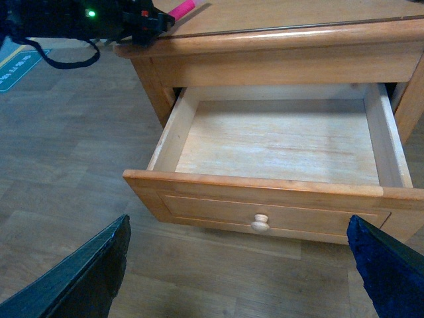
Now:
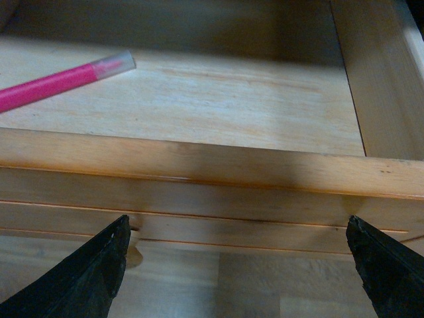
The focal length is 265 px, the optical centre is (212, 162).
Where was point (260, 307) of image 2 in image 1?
[332, 275]
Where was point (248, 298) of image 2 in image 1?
[323, 268]
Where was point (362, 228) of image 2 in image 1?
on the gripper
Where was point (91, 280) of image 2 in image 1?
on the gripper
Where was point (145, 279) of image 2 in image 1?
[251, 252]
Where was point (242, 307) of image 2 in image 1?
[319, 274]
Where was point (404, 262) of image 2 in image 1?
on the gripper
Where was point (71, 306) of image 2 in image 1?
on the gripper
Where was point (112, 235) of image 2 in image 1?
on the gripper
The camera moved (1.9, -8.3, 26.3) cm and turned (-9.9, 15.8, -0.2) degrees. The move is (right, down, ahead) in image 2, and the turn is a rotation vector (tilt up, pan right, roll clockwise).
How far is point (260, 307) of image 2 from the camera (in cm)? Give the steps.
In image 1: (332, 275)
Lens distortion: small
Without the rotation = (332, 275) rotated by (9.9, -15.8, 0.2) degrees = (248, 218)
Disparity in y = 218 - 307 = -89 px
Pixels from centre = 218 - 162 = 56 px
Depth = (focal length * move down - pixels from centre * move ahead) / disparity = (265 * (-8.3) - 56 * 26.3) / (-89) = (-2199.5 - 1472.8) / (-89) = -3672.3 / (-89) = 41.3 cm
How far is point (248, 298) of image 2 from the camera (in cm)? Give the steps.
In image 1: (323, 268)
Lens distortion: small
Without the rotation = (323, 268) rotated by (9.9, -15.8, 0.2) degrees = (241, 213)
Disparity in y = 213 - 298 = -85 px
Pixels from centre = 213 - 162 = 51 px
Depth = (focal length * move down - pixels from centre * move ahead) / disparity = (265 * (-8.3) - 51 * 26.3) / (-85) = (-2199.5 - 1341.3) / (-85) = -3540.8 / (-85) = 41.7 cm
